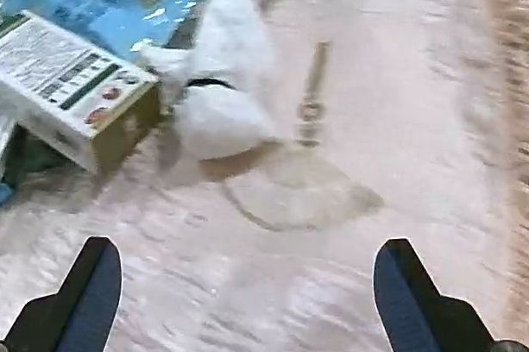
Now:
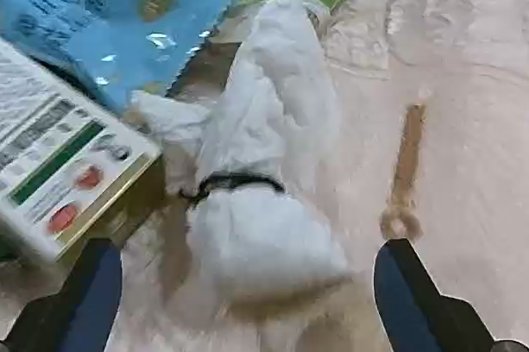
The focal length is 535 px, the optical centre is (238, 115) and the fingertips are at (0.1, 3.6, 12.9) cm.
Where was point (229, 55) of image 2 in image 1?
[199, 19]
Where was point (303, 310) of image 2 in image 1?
[251, 167]
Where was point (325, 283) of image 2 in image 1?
[264, 144]
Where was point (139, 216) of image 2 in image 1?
[144, 127]
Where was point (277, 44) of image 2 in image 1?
[228, 6]
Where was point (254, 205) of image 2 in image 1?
[215, 92]
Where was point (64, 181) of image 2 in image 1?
[95, 96]
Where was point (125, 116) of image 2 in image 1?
[134, 60]
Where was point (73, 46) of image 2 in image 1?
[96, 25]
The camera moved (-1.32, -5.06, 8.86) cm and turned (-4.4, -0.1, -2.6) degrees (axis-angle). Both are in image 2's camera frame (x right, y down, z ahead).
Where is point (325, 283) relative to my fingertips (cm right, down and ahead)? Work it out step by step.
In image 1: (264, 144)
Lens distortion: small
With the camera's turn undone = (264, 144) rotated by (4.4, 0.1, 2.6) degrees = (264, 104)
Shift in y = 104 − 283 = -179 px
Pixels from centre = 104 − 115 = -11 px
Depth = (focal length × move down − pixels from centre × move ahead) ÷ shift = (535 × (-5.06) − (-11) × 8.86) ÷ (-179) = (-2707.1 − (-97.46)) ÷ (-179) = -2609.64 ÷ (-179) = 14.6 cm
Right of the camera ≈ 2.5 cm
Down from the camera ≈ 4.8 cm
Offset = (right, down, depth) − fingertips = (2.5, 4.8, 14.6) − (0.1, 3.6, 12.9) = (2.4, 1.2, 1.7) cm
Between the fingers? maybe
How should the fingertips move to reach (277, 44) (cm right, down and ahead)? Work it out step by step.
In image 1: (228, 6)
Lens distortion: small
With the camera's turn undone = (228, 6) rotated by (4.4, 0.1, 2.6) degrees = (235, -38)
Shift in y = -38 − 44 = -82 px
Pixels from centre = -38 − 115 = -153 px
Depth = (focal length × move down − pixels from centre × move ahead) ÷ shift = (535 × (-5.06) − (-153) × 8.86) ÷ (-82) = (-2707.1 − (-1355.58)) ÷ (-82) = -1351.52 ÷ (-82) = 16.5 cm
Right of the camera = (x − centre x) × depth ÷ focal length = (277 − 238) × 16.5 ÷ 535 = 1.2 cm
Down from the camera = (y − centre y) × depth ÷ focal length = (44 − 115) × 16.5 ÷ 535 = -2.2 cm
Offset = (right, down, depth) − fingertips = (1.2, -2.2, 16.5) − (0.1, 3.6, 12.9) = (1.1, -5.8, 3.6) cm
Between the fingers? no
